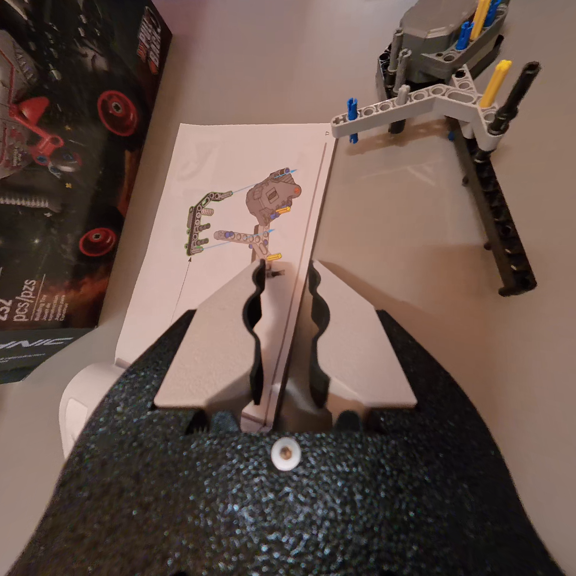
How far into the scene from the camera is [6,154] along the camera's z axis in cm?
12.9

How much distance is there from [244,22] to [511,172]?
227mm

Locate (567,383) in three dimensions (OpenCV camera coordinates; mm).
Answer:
(132, 45, 114)

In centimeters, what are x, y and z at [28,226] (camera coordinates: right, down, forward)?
(-15.3, -3.6, 14.3)

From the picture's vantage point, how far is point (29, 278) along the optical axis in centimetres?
14.7

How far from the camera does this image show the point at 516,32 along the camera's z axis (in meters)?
0.141

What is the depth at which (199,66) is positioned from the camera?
0.201m

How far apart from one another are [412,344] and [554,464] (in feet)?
0.352

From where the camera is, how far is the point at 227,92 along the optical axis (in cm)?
19.0

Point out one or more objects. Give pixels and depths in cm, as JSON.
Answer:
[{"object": "part-built lego assembly", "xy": [436, 103], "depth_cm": 11.9}, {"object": "open instruction booklet", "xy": [233, 156], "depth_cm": 17.9}]

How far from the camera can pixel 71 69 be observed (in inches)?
5.90

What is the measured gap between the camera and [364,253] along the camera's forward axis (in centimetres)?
14.7

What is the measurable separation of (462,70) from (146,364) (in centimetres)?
19.8

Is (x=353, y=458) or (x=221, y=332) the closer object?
(x=353, y=458)

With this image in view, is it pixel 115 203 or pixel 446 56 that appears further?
pixel 115 203

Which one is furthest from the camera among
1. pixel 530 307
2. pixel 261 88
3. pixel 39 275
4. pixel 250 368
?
pixel 261 88

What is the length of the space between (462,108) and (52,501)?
0.191 m

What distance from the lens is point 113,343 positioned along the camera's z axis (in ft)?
0.608
